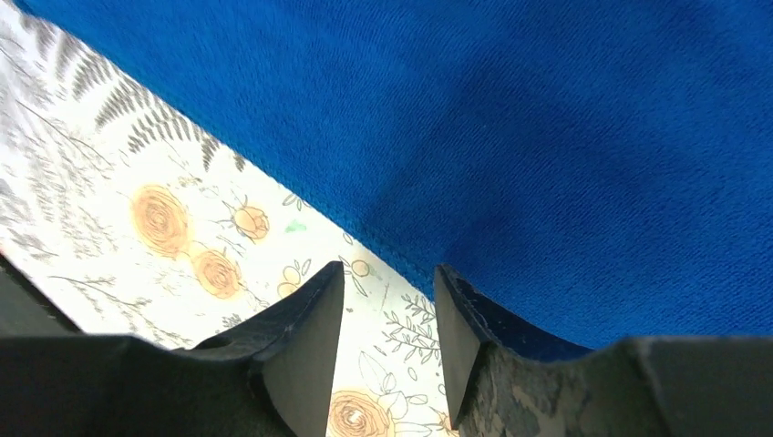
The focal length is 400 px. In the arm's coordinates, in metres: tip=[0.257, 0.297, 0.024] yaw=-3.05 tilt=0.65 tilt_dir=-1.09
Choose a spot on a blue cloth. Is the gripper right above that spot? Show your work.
Blue cloth: at (527, 138)
Where the gripper would land: (400, 253)
Gap right in the picture ≈ 0.047 m
Gap up in the picture ≈ 0.049 m
Picture right, in the arm's axes = (cos(yaw), sin(yaw)) = (cos(-3.05), sin(-3.05)) = (-0.996, -0.091)
Picture up, in the arm's axes = (-sin(yaw), cos(yaw)) = (0.091, -0.996)
Move = gap right × picture right + gap up × picture up = 0.047 × (-0.996, -0.091) + 0.049 × (0.091, -0.996) = (-0.042, -0.053) m
Target = tip + move = (0.257, 0.297) + (-0.042, -0.053) = (0.215, 0.244) m
Distance to move = √((-0.042)² + (-0.053)²) = 0.068 m
Lined up (within 0.02 m)? 0.068 ≥ 0.02, so no
